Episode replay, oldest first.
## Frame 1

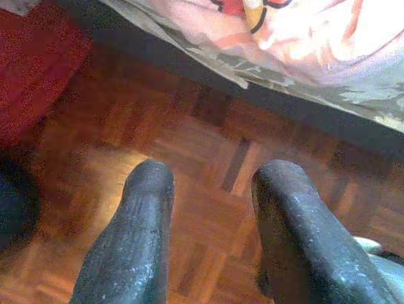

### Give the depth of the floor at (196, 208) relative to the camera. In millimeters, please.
approx. 672 millimeters

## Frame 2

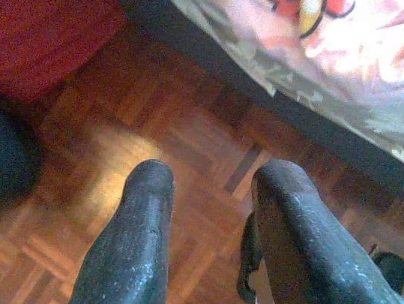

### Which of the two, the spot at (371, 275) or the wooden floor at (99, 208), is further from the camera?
the wooden floor at (99, 208)

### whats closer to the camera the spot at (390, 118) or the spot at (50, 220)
the spot at (390, 118)

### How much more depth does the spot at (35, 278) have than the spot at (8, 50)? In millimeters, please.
approx. 179 millimeters

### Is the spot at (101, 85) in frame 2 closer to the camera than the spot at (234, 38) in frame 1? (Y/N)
N

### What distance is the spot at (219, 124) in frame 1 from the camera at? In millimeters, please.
approx. 678 millimeters

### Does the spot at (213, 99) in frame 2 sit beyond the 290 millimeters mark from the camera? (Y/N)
Y

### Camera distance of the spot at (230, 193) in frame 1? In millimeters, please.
approx. 669 millimeters

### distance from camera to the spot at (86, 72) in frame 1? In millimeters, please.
approx. 691 millimeters

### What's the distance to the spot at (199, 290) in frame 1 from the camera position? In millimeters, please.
approx. 667 millimeters

